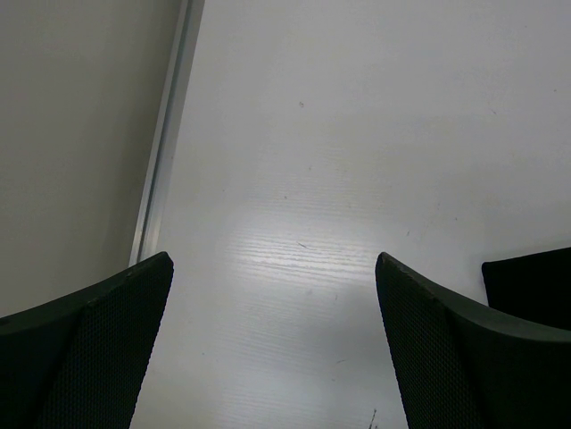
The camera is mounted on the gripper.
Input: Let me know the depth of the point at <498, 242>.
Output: About 353 millimeters.
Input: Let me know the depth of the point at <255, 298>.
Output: About 388 millimeters.
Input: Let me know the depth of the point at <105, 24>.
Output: About 427 millimeters.
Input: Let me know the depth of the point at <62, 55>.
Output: About 403 millimeters.
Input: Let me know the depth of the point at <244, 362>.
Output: About 377 millimeters.
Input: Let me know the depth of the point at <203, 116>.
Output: About 443 millimeters.
